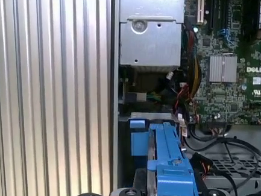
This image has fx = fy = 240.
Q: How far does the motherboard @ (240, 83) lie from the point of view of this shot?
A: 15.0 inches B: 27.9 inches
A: A: 15.0 inches
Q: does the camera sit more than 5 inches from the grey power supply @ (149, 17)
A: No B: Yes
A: B: Yes
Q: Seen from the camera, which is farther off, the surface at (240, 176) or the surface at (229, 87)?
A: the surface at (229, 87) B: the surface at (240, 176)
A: A: the surface at (229, 87)
